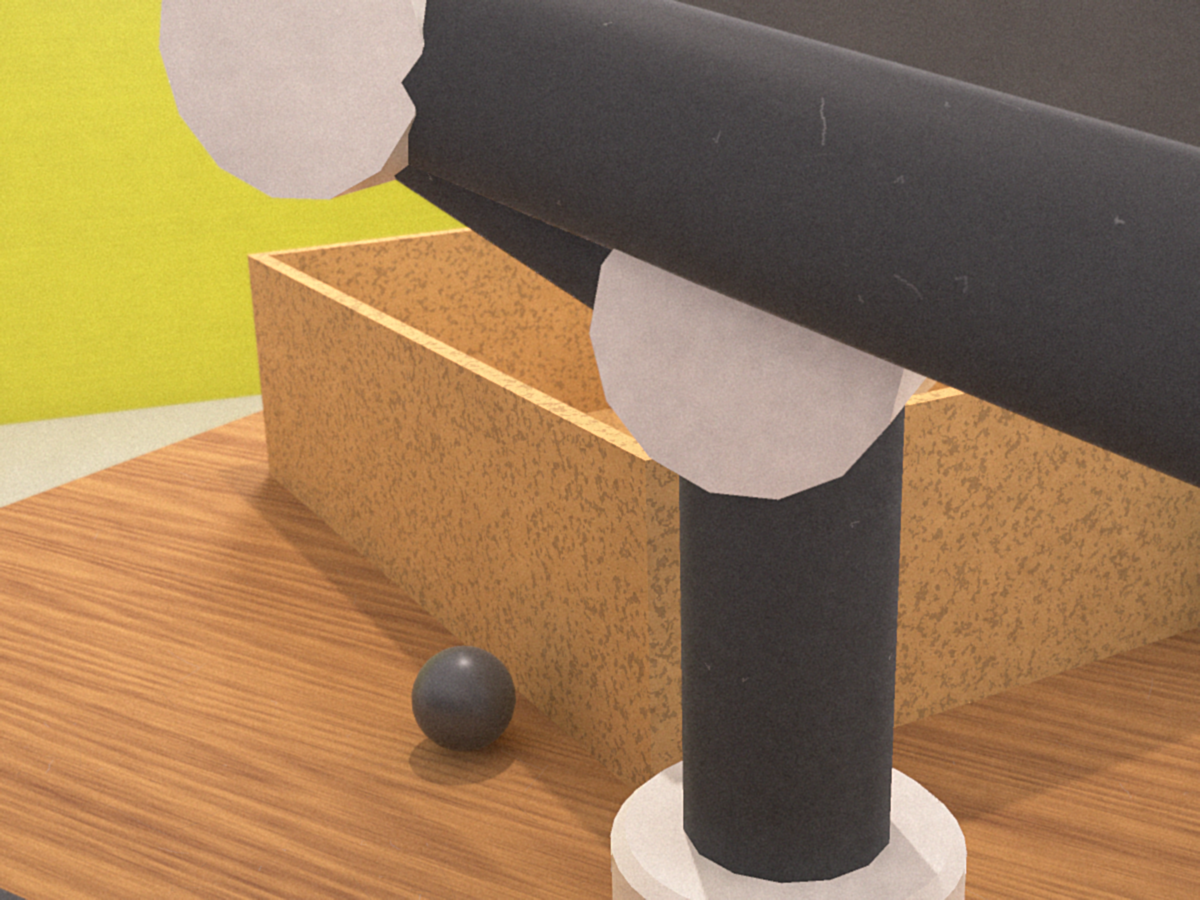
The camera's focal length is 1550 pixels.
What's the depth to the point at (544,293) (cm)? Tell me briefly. Depth: 88.4 cm.
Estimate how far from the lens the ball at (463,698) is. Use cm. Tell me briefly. Depth: 52.5 cm.
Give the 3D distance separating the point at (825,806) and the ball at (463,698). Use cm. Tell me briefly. Just about 16.5 cm.
